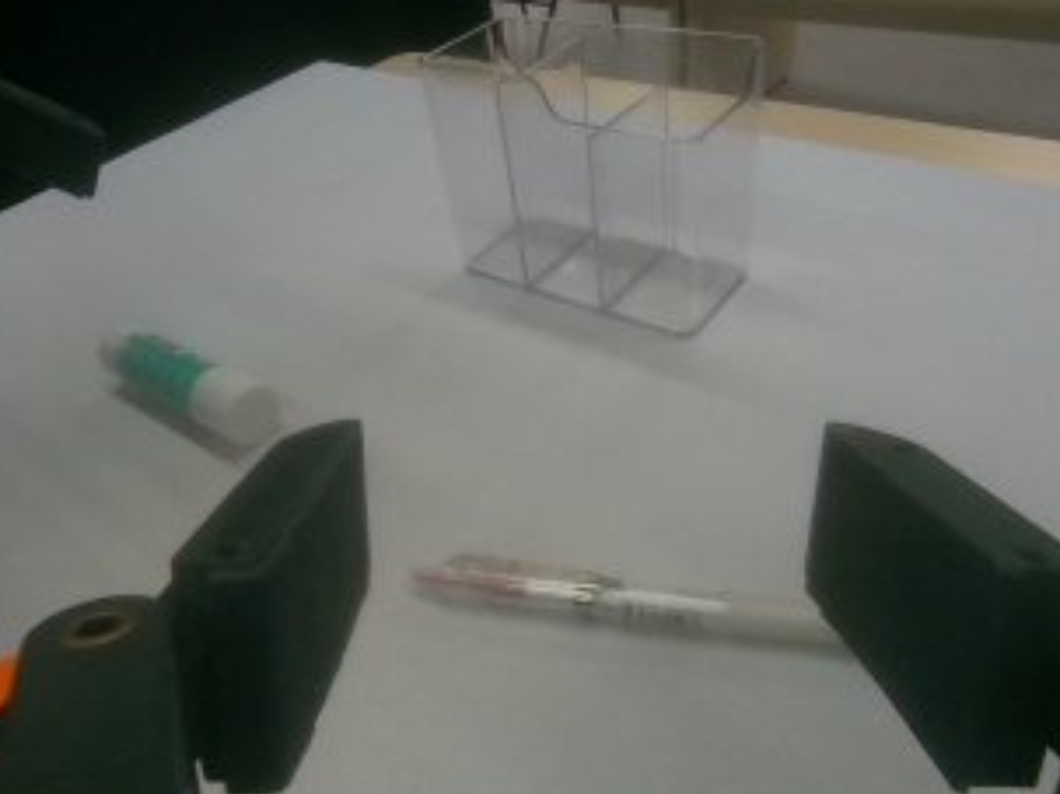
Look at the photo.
is the glue stick @ (208, 393) over 3.4 cm wide
Answer yes or no.
no
Give me the range from the camera to the organizer @ (606, 85).
32.9 cm
Give me the depth of the glue stick @ (208, 393).
29.5 cm
